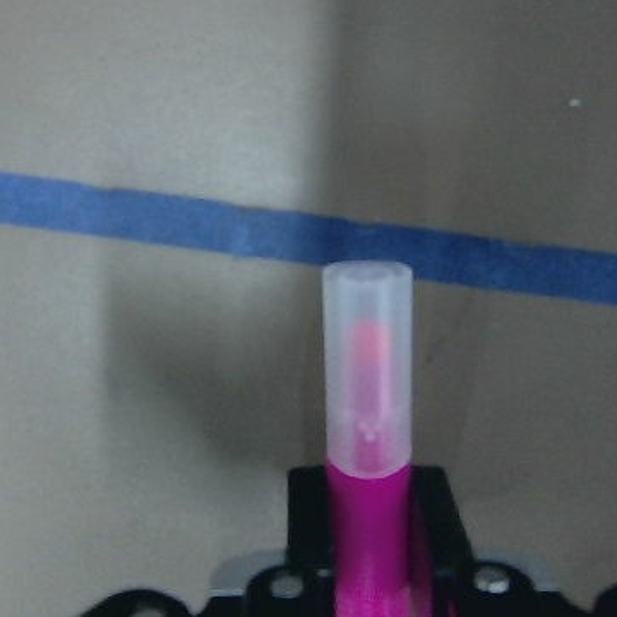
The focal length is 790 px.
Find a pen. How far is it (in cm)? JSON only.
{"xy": [365, 293], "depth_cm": 13.5}
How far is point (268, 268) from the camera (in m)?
0.151
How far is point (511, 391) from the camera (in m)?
0.154
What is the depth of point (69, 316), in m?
0.155
